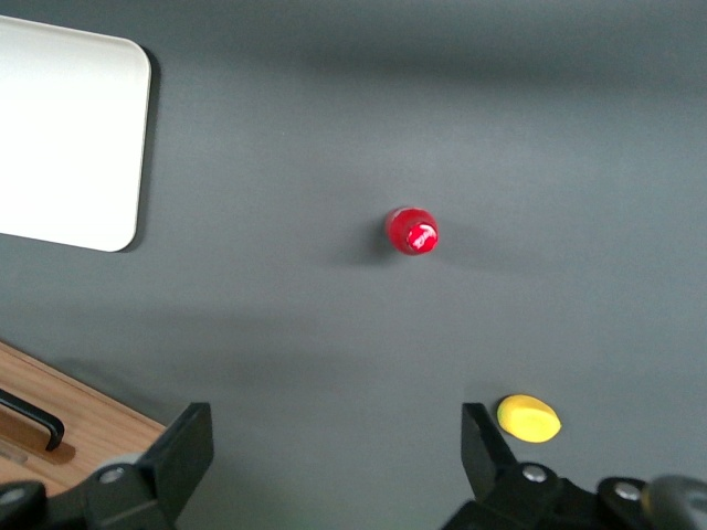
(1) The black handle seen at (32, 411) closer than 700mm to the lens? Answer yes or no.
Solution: yes
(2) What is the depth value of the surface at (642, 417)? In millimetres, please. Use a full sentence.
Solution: The surface at (642, 417) is at a depth of 613mm.
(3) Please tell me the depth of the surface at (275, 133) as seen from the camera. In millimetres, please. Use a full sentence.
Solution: From the lens, the surface at (275, 133) is about 556mm away.
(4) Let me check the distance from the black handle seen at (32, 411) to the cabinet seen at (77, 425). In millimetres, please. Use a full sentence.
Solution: The real-world distance between the black handle seen at (32, 411) and the cabinet seen at (77, 425) is approximately 69mm.
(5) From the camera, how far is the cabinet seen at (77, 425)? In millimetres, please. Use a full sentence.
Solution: The range from the camera to the cabinet seen at (77, 425) is 533mm.
